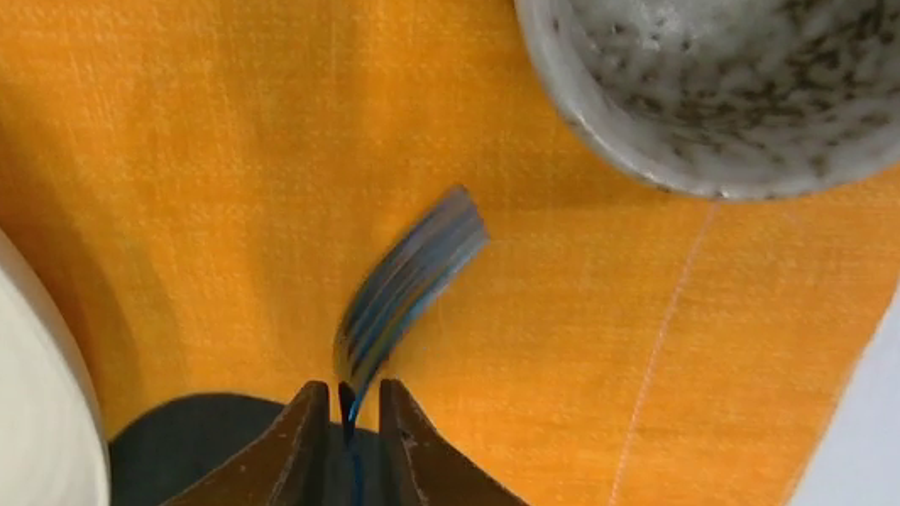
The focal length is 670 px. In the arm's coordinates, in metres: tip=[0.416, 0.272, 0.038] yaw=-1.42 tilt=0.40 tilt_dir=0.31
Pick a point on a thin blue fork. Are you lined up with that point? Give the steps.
Thin blue fork: pixel (410, 285)
Going straight down, the gripper lands at: (354, 369)
Gap right in the picture: about 0.013 m
Gap up in the picture: about 0.022 m
Picture right, in the arm's axes = (cos(yaw), sin(yaw)) = (cos(-1.42), sin(-1.42)) = (0.150, -0.989)
Picture up, in the arm's axes = (-sin(yaw), cos(yaw)) = (0.989, 0.150)
Move = gap right * picture right + gap up * picture up = 0.013 * (0.150, -0.989) + 0.022 * (0.989, 0.150) = (0.024, -0.010) m
New position = tip + move = (0.416, 0.272) + (0.024, -0.010) = (0.440, 0.262) m
Length of the move = sqrt(0.024^2 + (-0.010)^2) = 0.026 m
Lined up (within 0.02 m)? 0.026 >= 0.02, so no
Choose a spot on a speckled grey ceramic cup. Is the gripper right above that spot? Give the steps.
Speckled grey ceramic cup: pixel (724, 22)
Going straight down, the gripper lands at: (354, 369)
Gap right in the picture: about 0.065 m
Gap up in the picture: about 0.077 m
Picture right, in the arm's axes = (cos(yaw), sin(yaw)) = (cos(-1.42), sin(-1.42)) = (0.150, -0.989)
Picture up, in the arm's axes = (-sin(yaw), cos(yaw)) = (0.989, 0.150)
Move = gap right * picture right + gap up * picture up = 0.065 * (0.150, -0.989) + 0.077 * (0.989, 0.150) = (0.086, -0.053) m
New position = tip + move = (0.416, 0.272) + (0.086, -0.053) = (0.502, 0.219) m
Length of the move = sqrt(0.086^2 + (-0.053)^2) = 0.101 m
Lined up (within 0.02 m)? 0.101 >= 0.02, so no
